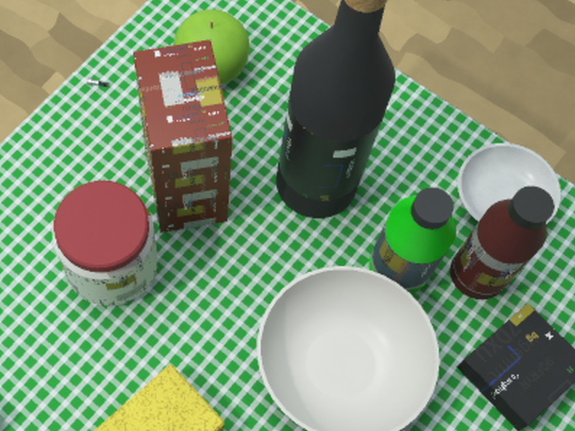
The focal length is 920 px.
Question: Tell me which of the point at [238, 29] and the bottle at [414, 239] sits nearer to the lens. Answer in JSON.
Answer: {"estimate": "bottle at [414, 239]"}

Question: If you stretched a string from the point at [16, 262] straight to the jar at [106, 242], how long would it be, in millimeters? Answer in JSON.
Answer: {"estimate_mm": 134}

Question: Compute the depth of the jar at [106, 242] in camera coordinates. Report lengths in millimeters. Answer in JSON.
Answer: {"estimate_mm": 725}

Question: Between the point at [16, 262] and the box at [184, 133], which is nearer the lens? Answer in JSON.
Answer: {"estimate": "box at [184, 133]"}

Question: What's the depth to the point at [3, 375], in millimeters? Answer in JSON.
Answer: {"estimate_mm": 770}

Question: Nearer to camera: the point at [388, 289], or the point at [349, 0]? Answer in JSON.
Answer: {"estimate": "point at [349, 0]"}

Question: Tell me how far into the scene the point at [422, 274] sits, measured from the camera. Report lengths in millimeters. Answer in JSON.
Answer: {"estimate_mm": 783}

